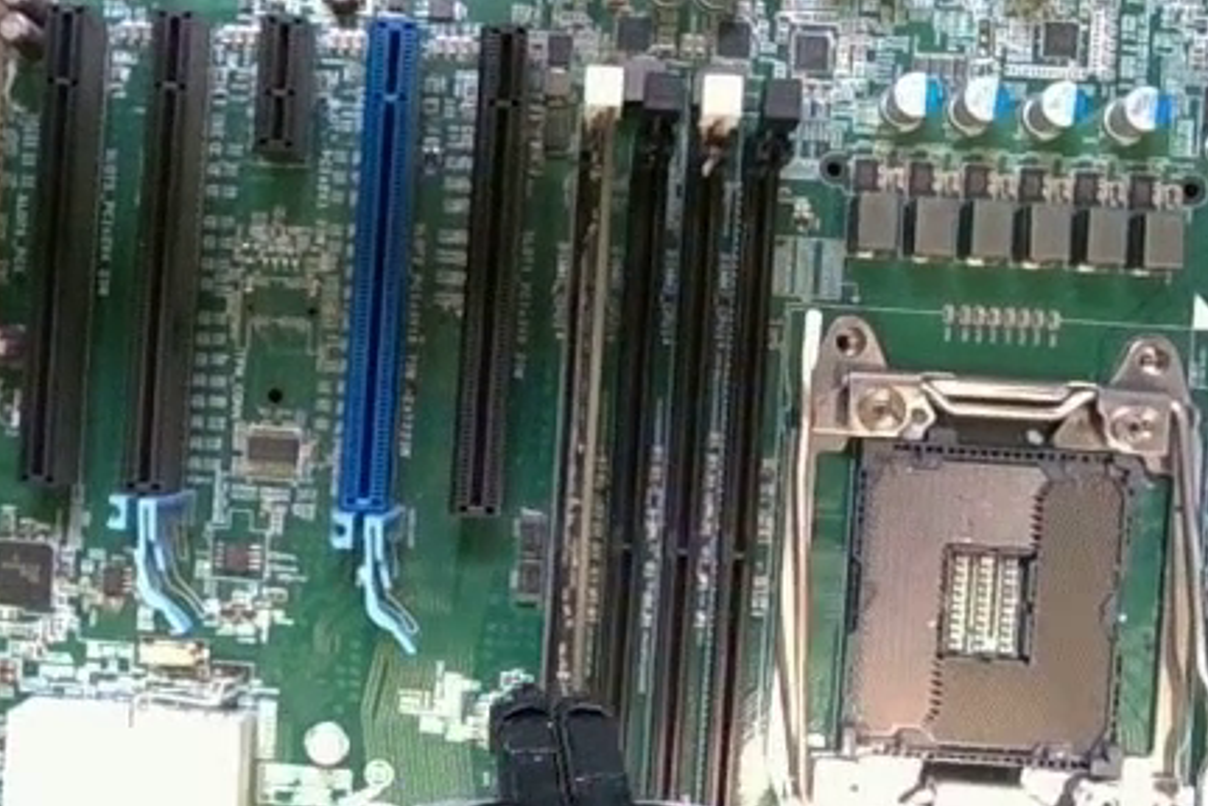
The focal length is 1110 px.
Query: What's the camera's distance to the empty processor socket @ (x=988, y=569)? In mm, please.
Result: about 203 millimetres
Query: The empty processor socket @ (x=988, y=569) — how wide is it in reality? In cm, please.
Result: about 4.7 centimetres
